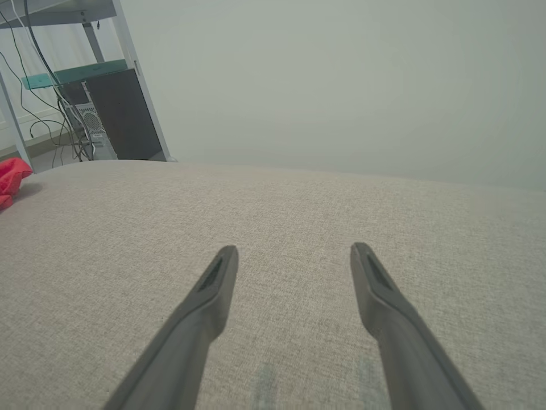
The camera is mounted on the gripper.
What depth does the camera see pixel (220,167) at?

42.6 centimetres

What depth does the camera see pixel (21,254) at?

25.8 centimetres

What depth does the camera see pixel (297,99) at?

63.2 centimetres

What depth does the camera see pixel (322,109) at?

61.7 centimetres

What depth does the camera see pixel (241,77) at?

66.6 centimetres

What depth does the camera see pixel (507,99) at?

46.3 centimetres

